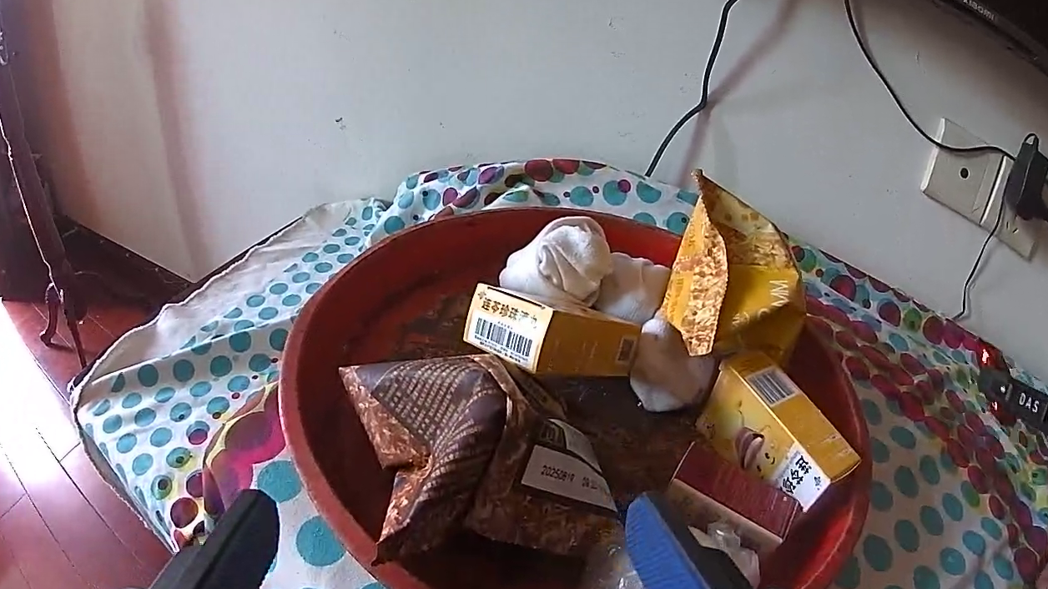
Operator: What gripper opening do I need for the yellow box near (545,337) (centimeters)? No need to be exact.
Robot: 3 centimeters
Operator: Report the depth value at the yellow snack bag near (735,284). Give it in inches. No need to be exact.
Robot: 10 inches
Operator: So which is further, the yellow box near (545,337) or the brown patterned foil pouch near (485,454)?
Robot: the yellow box
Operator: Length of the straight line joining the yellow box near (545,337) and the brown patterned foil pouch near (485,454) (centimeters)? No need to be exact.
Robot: 7 centimeters
